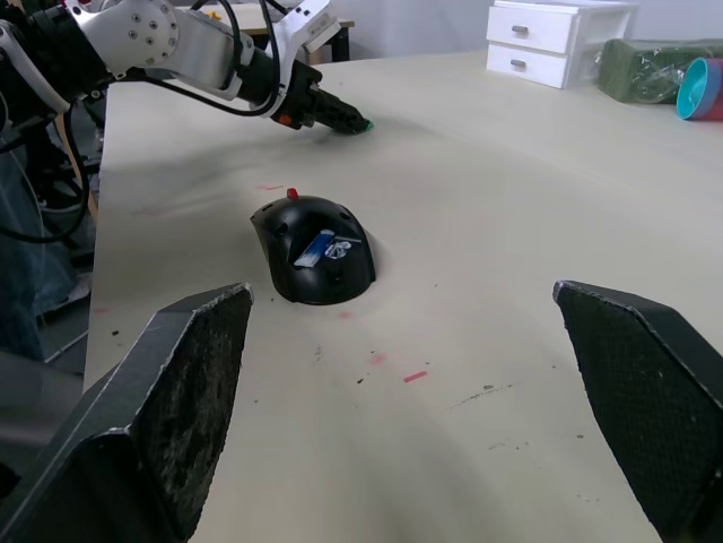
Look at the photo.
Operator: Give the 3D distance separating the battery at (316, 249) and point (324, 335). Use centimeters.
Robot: 4.9cm
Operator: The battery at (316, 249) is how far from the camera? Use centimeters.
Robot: 24.9cm
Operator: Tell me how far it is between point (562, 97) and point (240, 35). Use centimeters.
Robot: 47.8cm
